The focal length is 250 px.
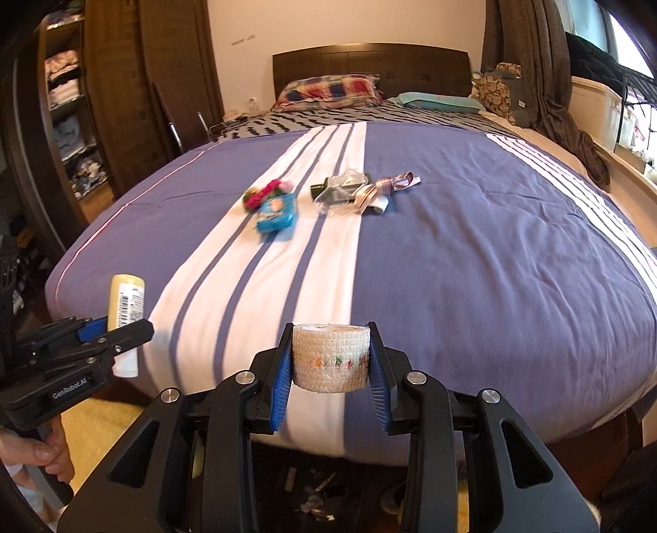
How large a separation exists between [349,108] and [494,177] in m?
1.161

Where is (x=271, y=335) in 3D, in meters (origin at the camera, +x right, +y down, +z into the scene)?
(-0.043, 0.049, 0.183)

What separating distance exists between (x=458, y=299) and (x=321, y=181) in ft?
0.967

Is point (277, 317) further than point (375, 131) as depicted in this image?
No

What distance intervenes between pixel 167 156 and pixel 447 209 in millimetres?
1803

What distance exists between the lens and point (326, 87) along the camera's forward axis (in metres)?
1.254

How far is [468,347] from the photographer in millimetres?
154

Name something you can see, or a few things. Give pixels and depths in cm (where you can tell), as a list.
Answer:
- dark wooden wardrobe [122, 94]
- clear crumpled wrapper [340, 187]
- striped ribbon [386, 187]: 28.2 cm
- white woven bandage roll [330, 356]: 9.0 cm
- purple-and-white striped bedspread [472, 254]: 21.3 cm
- blue snack packet [276, 213]: 29.5 cm

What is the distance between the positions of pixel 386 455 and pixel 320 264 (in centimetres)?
17.6

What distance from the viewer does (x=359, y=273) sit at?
21.4cm

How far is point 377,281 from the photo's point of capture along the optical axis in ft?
0.676

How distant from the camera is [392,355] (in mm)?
88

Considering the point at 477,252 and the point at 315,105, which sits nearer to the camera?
the point at 477,252

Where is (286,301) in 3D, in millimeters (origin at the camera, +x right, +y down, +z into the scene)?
(-34, 25, 201)

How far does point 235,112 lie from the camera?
5.753 ft

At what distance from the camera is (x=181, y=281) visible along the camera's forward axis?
242 mm

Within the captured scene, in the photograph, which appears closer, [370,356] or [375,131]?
[370,356]

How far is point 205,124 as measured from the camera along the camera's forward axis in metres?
1.528
